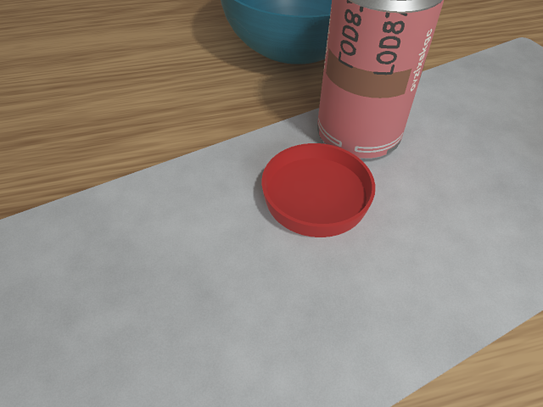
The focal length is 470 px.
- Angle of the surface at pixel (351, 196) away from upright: 90 degrees
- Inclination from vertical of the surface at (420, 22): 0 degrees
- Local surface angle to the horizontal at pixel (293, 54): 59 degrees
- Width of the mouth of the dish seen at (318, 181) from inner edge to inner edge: 7.2 centimetres
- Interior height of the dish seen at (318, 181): 1.1 centimetres
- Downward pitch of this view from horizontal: 50 degrees
